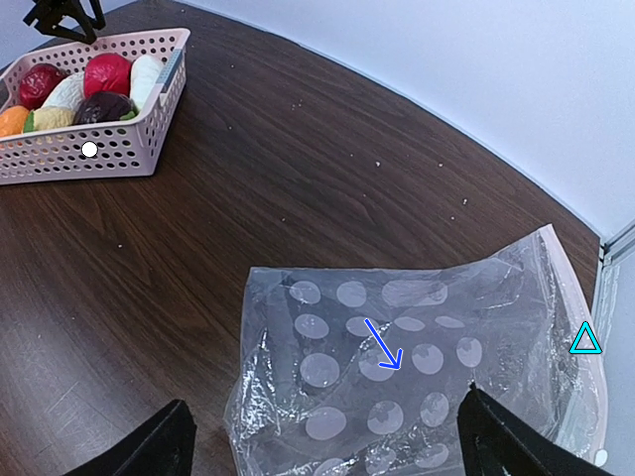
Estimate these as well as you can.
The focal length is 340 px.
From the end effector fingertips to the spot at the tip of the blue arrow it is 14.9cm.
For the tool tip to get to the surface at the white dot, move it 23.7cm left, 5.6cm up and 22.4cm forward.
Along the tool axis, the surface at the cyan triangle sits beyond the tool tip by 11.5cm.
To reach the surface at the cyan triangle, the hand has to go right.
